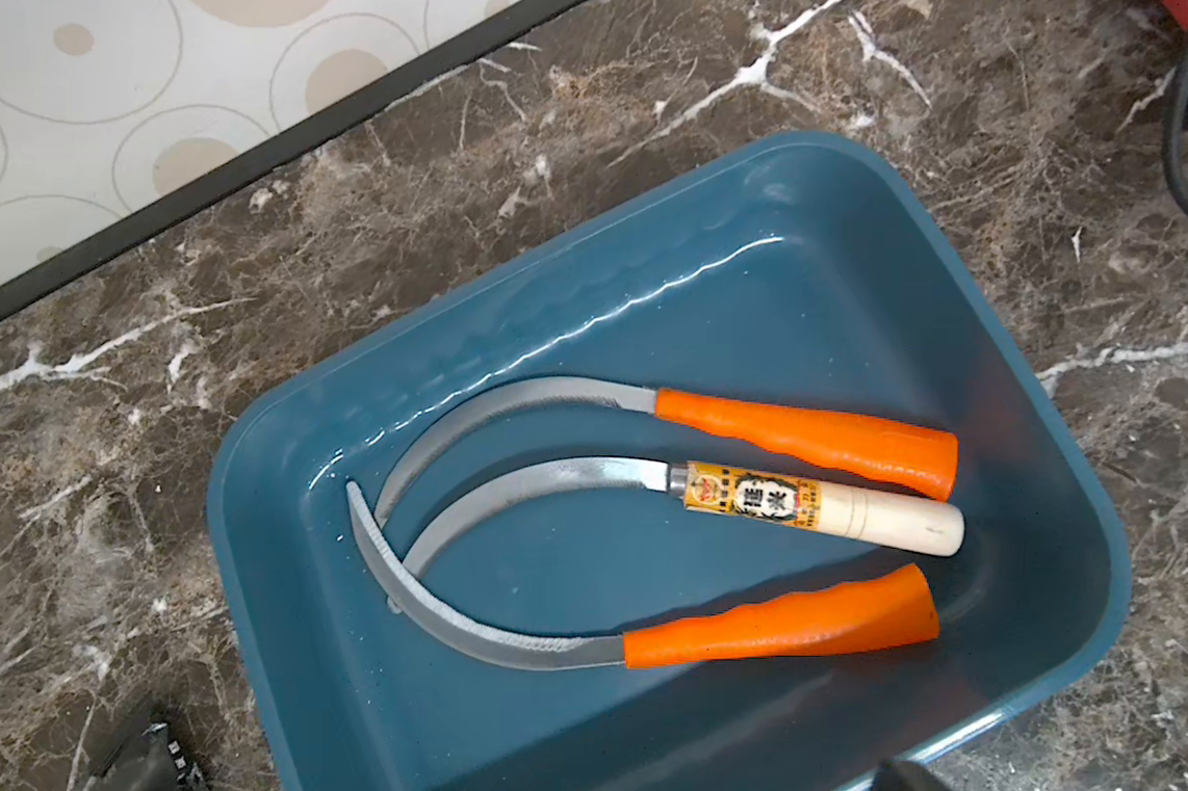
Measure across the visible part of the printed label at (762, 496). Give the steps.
Actual span ≈ 6.2 cm
Endpoints: (687, 483), (819, 506)
Span in pixels = √((819 − 687)² + (506 − 483)²) = 134 px
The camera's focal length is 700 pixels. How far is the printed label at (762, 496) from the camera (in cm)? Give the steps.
Depth = focal length × actual span / span in pixels = 700 × 6.2 / 134 = 32.4 cm
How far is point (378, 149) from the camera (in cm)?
43.4
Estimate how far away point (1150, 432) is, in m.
0.35
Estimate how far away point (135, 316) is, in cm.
42.8
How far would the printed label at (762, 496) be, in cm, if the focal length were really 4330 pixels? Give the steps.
Depth = focal length × actual span / span in pixels = 4330 × 6.2 / 134 = 200.3 cm
